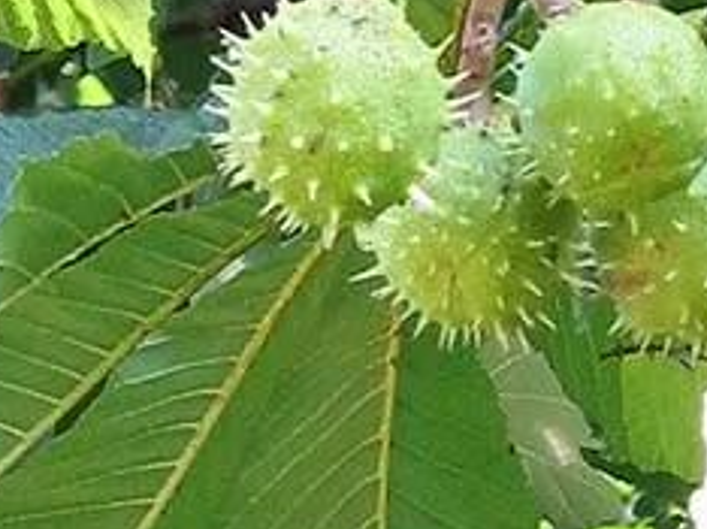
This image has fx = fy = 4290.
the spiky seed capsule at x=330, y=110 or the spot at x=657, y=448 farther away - The spot at x=657, y=448.
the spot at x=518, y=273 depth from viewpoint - 87.3 cm.
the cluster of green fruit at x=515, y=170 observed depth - 86.7 cm.
